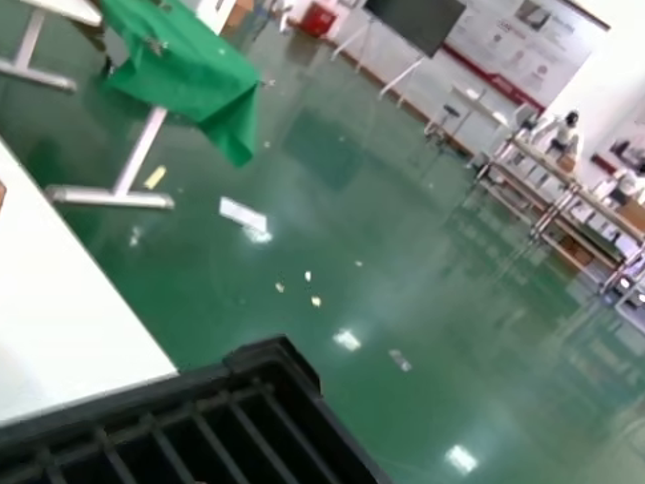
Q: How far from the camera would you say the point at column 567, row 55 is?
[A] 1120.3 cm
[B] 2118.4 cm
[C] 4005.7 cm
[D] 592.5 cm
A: D
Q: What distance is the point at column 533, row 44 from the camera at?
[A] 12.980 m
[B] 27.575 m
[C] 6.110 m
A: C
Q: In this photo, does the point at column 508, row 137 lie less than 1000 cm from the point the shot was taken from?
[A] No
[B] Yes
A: B
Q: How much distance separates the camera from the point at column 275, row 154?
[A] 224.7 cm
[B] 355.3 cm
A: B
